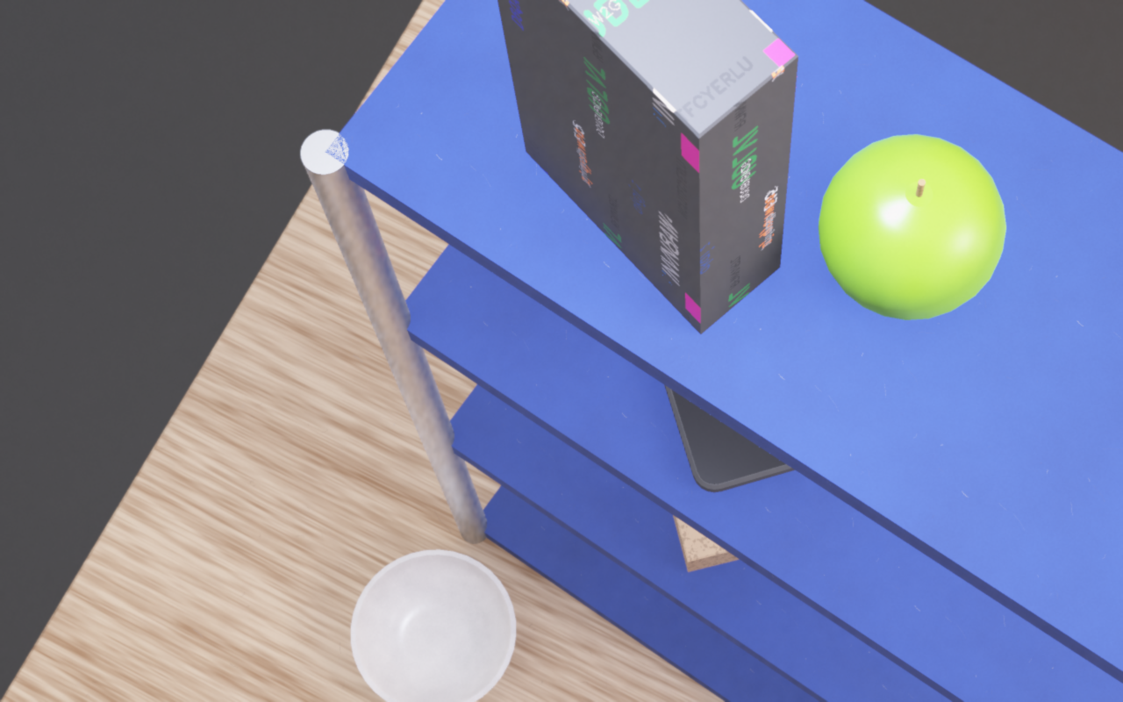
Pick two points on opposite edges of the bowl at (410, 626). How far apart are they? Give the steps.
Physical size ≈ 9.9 cm
Edge pixels: (351, 626), (515, 626)
Apparent size = 515 - 351 = 164 px
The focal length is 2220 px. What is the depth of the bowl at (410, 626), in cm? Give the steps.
Distance from the camera = focal length * physical size / apparent size = 2220 * 9.9 / 164 = 134.0 cm
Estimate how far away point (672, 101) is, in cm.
64.7
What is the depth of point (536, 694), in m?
1.346
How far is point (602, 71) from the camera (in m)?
0.678
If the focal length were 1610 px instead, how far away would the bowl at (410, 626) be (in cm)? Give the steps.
Distance from the camera = focal length * physical size / apparent size = 1610 * 9.9 / 164 = 97.2 cm
